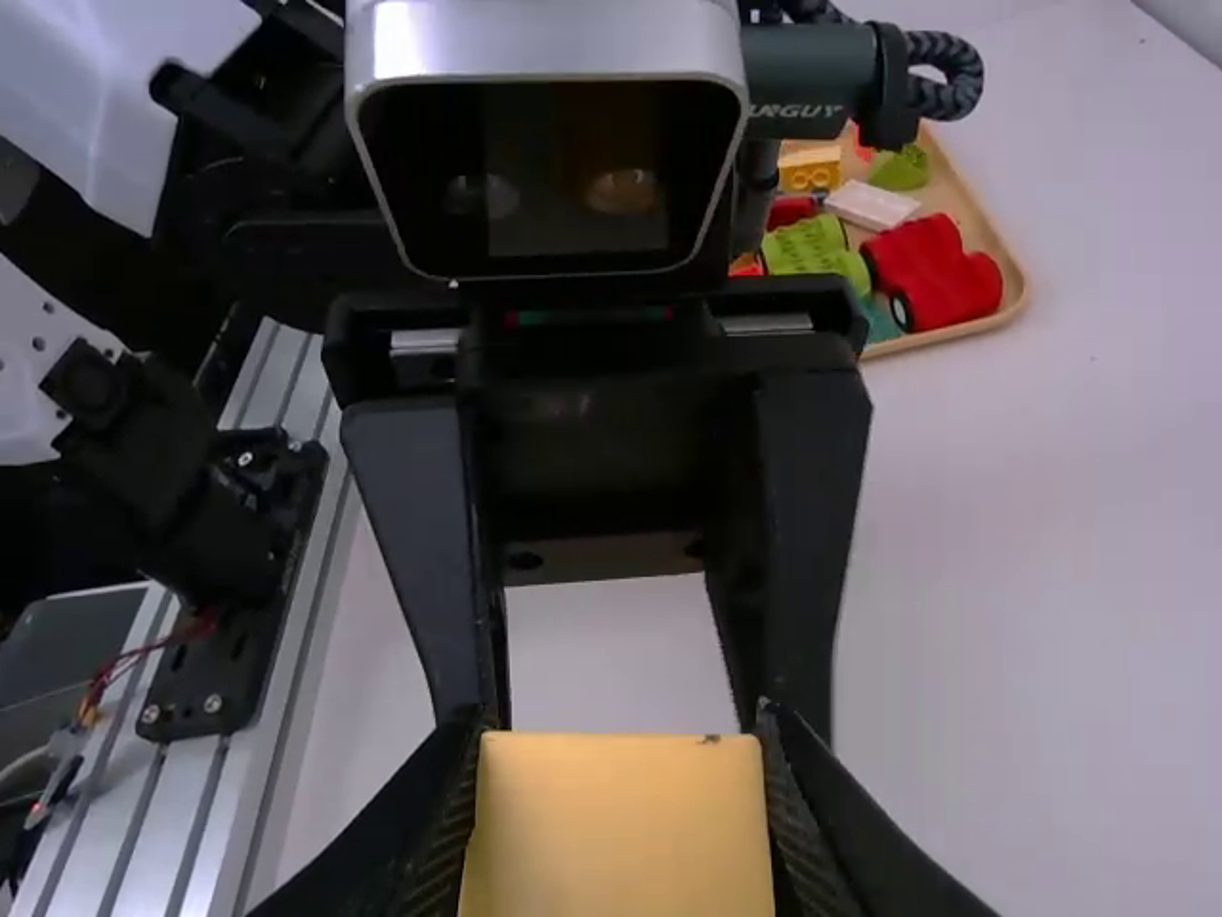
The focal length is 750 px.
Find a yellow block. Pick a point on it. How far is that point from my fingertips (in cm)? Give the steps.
Where the fingertips would meet: at (618, 742), depth: about 9.5 cm
Yellow block: at (596, 826), depth: about 7.8 cm
Forward = object depth - fingertip depth = 7.8 - 9.5 = -1.7 cm
Right of the fingertips: about -0.2 cm
Down from the fingertips: about 0.3 cm
Distance = sqrt(forward^2 + right^2 + down^2) = sqrt((-1.7)^2 + (-0.2)^2 + 0.3^2) = 1.7 cm
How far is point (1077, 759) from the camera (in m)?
0.30
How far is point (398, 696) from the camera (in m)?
0.42
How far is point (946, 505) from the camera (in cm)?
39.4
